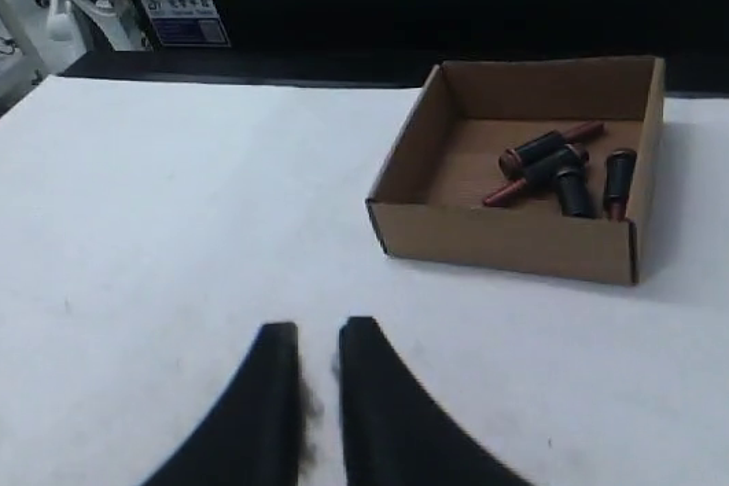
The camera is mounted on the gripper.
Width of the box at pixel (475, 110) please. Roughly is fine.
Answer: Roughly 151 mm.
